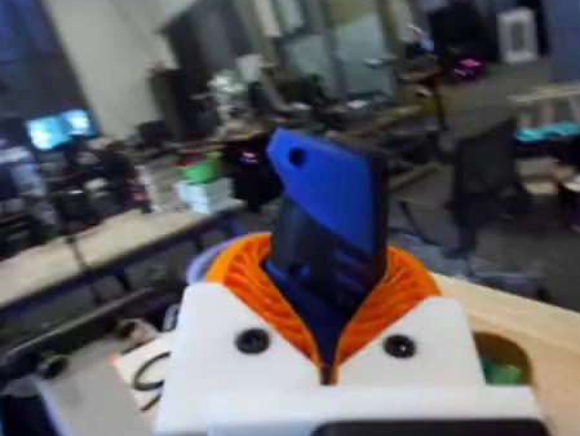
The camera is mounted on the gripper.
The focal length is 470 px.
Which is further off, the spot at pixel (195, 32) or the spot at pixel (14, 211)?
Answer: The spot at pixel (195, 32).
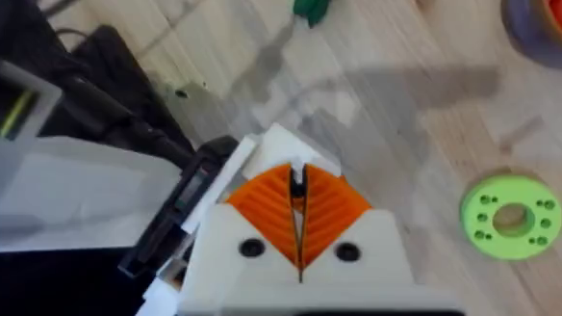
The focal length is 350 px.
Which is further off, the spot at pixel (38, 87) or the spot at pixel (163, 62)?
Answer: The spot at pixel (163, 62).
